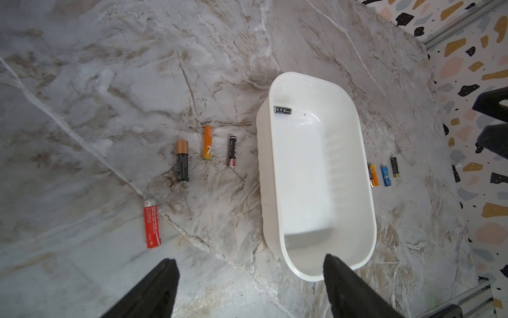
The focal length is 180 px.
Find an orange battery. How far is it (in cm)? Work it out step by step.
Pixel: (207, 153)
Endpoints: (207, 159), (209, 126)
Span in pixels = √((209 − 207)² + (159 − 126)²) = 33 px
Real span ≈ 4.2 cm
Distance from the camera = focal length × real span / span in pixels = 180 × 4.2 / 33 = 22.9 cm
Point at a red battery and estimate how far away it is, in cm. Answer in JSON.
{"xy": [152, 224], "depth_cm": 19.4}
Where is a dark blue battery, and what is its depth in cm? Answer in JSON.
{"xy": [385, 172], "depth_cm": 38.2}
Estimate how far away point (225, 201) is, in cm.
24.0
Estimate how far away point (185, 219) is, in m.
0.217
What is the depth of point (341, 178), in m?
0.316
